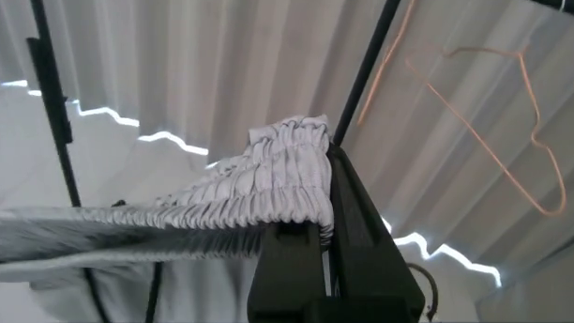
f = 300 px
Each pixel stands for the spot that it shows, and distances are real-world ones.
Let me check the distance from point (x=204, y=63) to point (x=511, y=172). roughly 1.35 meters
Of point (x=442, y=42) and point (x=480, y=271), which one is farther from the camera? My answer is point (x=480, y=271).
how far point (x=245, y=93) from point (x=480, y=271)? roughly 1.42 meters
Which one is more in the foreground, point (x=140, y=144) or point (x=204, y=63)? Point (x=204, y=63) is closest.
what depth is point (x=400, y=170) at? Looks like 1.34 meters.
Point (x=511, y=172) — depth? It's about 1.18 meters away.
